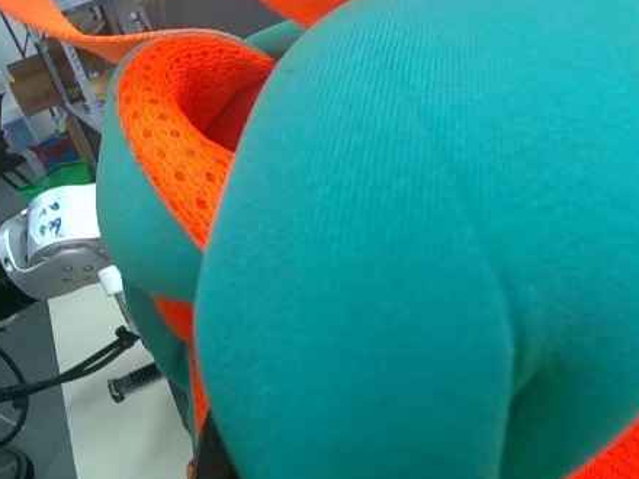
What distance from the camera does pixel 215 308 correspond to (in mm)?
59

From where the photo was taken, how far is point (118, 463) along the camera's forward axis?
1.254 ft

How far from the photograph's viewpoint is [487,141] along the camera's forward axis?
5.4cm

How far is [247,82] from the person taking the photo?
8.7 centimetres

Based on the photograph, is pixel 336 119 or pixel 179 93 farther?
pixel 179 93

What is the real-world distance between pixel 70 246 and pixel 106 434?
0.487 feet

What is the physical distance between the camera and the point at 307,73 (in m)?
0.060

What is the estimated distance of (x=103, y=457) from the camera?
0.390 metres

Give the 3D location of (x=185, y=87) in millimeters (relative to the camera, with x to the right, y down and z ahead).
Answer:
(-19, -22, 81)

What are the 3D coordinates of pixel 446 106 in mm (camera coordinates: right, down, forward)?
(12, -13, 56)

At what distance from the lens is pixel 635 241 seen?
0.053 metres

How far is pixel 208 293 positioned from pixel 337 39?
30mm

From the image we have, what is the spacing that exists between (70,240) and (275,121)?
1.059ft

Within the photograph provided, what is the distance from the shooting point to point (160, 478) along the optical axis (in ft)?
1.199

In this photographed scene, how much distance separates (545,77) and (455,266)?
0.069 feet

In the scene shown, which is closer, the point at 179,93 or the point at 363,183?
the point at 363,183

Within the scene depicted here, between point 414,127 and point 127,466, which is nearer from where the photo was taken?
point 414,127
